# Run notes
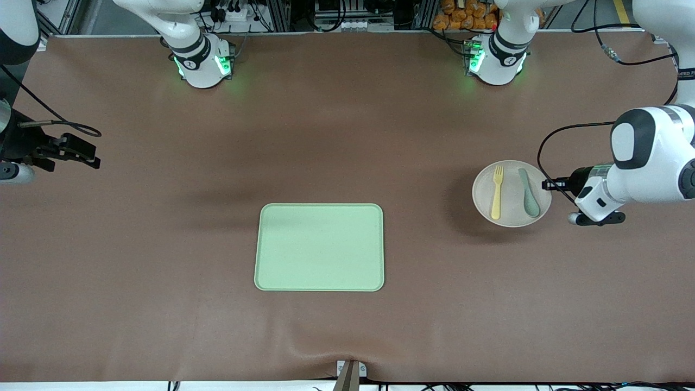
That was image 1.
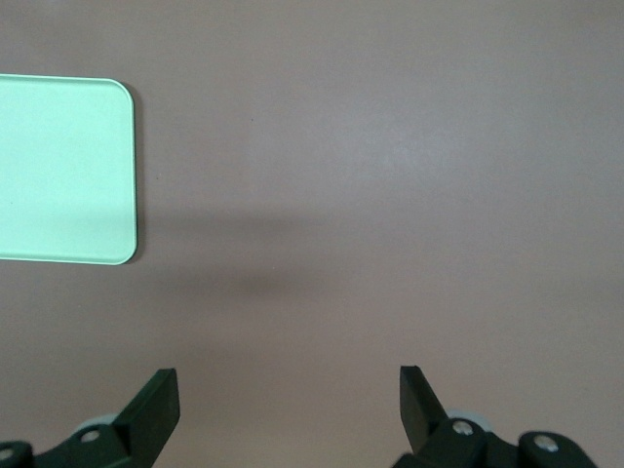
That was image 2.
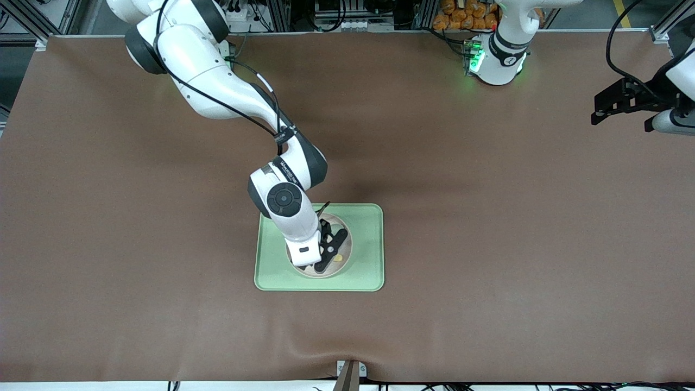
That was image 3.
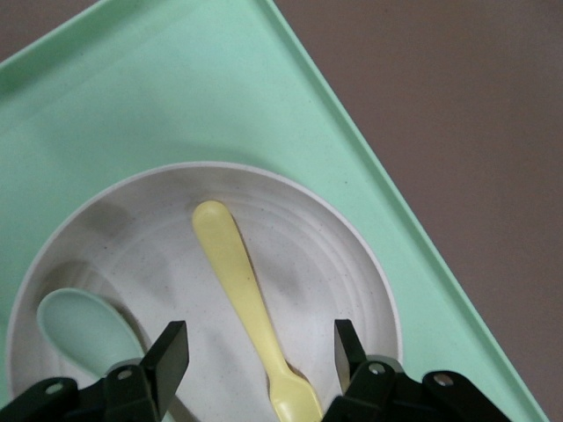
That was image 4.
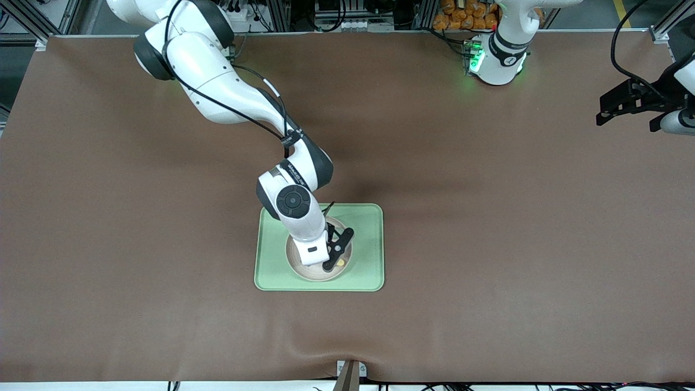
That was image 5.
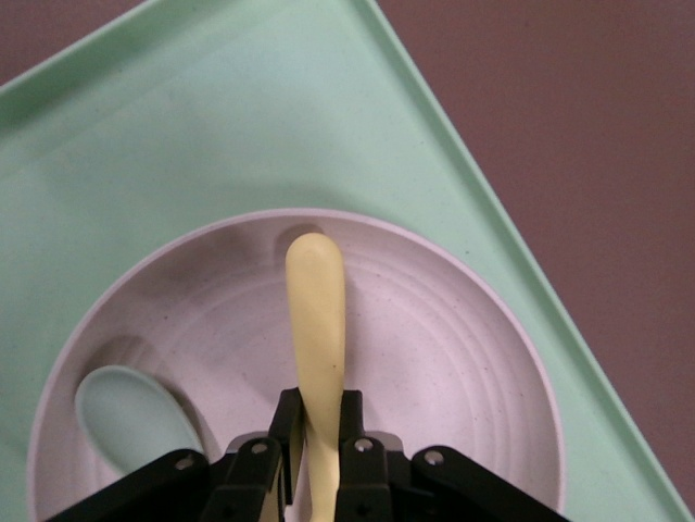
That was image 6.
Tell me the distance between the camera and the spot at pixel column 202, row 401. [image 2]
0.600 m from the camera.
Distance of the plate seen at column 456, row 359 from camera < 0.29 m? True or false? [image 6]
True.
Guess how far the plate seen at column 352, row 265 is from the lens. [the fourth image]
I'd estimate 0.191 m.
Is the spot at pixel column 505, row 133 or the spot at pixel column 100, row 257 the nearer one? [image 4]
The spot at pixel column 100, row 257, it seems.
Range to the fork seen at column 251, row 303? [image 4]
Somewhere near 0.189 m.
